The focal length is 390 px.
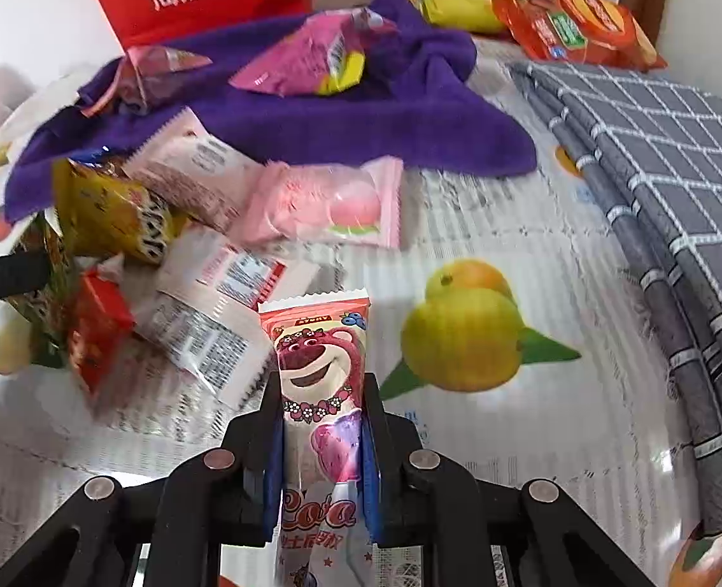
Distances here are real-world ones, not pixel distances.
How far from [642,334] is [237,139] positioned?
236 millimetres

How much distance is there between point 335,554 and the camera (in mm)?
83

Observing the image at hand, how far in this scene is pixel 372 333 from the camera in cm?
16.0

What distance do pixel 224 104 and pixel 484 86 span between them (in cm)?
20.8

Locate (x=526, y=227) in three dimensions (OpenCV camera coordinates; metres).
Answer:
(0.086, -0.033, 0.188)

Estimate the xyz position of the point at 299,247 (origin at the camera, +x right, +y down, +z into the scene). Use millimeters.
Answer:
(-30, -22, 190)

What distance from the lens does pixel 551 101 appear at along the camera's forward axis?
0.22 metres

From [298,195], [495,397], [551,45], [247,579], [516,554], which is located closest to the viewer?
[516,554]

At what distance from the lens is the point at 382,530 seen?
0.07 meters

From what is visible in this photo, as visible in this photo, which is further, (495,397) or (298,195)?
(298,195)

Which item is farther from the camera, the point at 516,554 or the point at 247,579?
the point at 247,579

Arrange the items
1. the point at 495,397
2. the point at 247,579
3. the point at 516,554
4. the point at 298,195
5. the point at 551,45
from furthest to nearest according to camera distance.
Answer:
the point at 551,45 → the point at 298,195 → the point at 495,397 → the point at 247,579 → the point at 516,554

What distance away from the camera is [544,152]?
0.22 m

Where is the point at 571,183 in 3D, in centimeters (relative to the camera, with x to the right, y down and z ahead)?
(12.7, -6.4, 20.4)

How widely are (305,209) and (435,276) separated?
69mm

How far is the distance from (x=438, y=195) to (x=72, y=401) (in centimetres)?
21.5

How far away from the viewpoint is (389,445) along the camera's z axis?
8.5 cm

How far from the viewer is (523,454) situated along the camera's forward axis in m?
0.13

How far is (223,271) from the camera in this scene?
161mm

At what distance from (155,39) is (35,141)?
0.20 m

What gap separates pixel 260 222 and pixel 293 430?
0.12 m

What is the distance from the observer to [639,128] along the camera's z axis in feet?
0.64

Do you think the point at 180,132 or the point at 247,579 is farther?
the point at 180,132
